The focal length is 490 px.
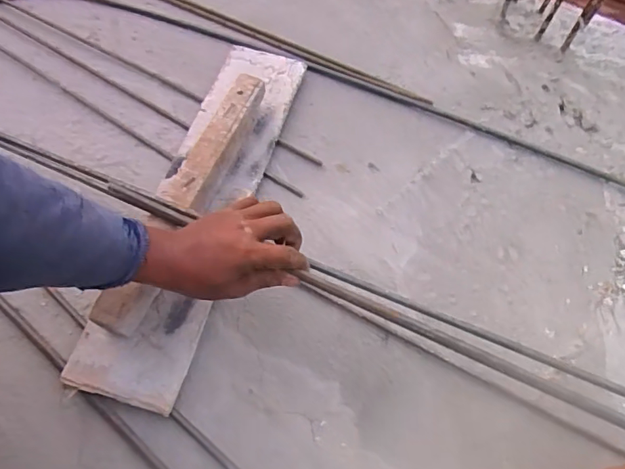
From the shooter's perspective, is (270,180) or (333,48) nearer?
(270,180)

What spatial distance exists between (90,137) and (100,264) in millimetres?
375

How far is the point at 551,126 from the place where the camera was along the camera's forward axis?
759mm

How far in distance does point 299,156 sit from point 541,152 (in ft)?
1.192

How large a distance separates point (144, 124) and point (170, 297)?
298 mm

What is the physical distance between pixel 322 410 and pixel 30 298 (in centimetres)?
39.0

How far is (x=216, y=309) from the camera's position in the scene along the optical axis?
2.033ft

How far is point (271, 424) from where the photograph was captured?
1.841 ft

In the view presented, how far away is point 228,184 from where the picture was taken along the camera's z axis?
2.230ft

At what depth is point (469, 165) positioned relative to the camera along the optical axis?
72.6 cm

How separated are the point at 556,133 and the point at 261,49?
0.484 m

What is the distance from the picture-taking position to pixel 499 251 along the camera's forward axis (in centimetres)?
65.8

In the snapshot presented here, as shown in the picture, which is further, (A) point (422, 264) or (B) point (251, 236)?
(A) point (422, 264)

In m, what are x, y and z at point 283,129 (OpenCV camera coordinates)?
(-0.044, -0.158, 0.745)

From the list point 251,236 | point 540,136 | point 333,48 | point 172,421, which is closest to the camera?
point 251,236

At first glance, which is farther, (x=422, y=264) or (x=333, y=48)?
(x=333, y=48)

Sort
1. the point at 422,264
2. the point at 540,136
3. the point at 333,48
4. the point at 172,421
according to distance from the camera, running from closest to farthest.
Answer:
the point at 172,421
the point at 422,264
the point at 540,136
the point at 333,48

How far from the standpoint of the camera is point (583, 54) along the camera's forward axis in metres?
0.846

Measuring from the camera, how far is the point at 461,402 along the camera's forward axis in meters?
0.570

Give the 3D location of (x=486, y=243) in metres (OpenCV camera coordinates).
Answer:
(0.234, 0.012, 0.666)

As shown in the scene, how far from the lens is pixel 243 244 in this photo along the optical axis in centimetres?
48.8

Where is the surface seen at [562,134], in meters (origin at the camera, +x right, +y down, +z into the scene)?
(0.380, -0.151, 0.753)

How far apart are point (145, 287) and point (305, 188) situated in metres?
0.261
